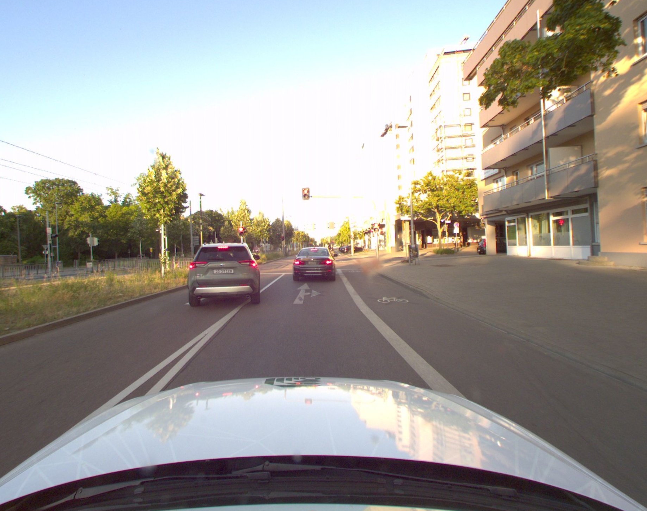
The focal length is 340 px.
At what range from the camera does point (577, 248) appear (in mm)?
18219

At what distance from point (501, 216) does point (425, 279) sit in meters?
16.0

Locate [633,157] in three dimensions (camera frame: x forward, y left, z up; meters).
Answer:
(12.75, -10.38, 3.29)

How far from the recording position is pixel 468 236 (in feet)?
188

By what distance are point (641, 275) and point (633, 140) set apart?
517 cm

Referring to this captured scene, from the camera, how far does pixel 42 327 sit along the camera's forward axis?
593 centimetres

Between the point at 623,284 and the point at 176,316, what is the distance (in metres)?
10.8

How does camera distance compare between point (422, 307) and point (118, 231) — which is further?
point (118, 231)

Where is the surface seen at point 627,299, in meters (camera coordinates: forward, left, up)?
(7.69, -6.09, -0.86)

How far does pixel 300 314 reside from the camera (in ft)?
24.6

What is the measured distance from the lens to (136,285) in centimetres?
1124

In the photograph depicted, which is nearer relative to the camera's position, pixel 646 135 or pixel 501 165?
pixel 646 135

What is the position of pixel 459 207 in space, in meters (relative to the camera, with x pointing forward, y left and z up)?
(39.89, -14.83, 5.32)

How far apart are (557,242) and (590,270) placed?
8133 millimetres

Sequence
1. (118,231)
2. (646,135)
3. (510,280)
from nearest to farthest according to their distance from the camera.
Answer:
(510,280)
(646,135)
(118,231)

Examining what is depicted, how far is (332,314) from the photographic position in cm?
761

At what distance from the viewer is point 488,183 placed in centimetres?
2663

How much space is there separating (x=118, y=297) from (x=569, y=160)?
1947 centimetres

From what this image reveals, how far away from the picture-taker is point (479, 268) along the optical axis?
52.4ft

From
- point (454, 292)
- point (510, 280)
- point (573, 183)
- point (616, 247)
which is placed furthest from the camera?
point (573, 183)

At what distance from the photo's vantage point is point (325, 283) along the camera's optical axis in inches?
536

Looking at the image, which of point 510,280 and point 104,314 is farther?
point 510,280

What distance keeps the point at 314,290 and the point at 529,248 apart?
55.7 feet
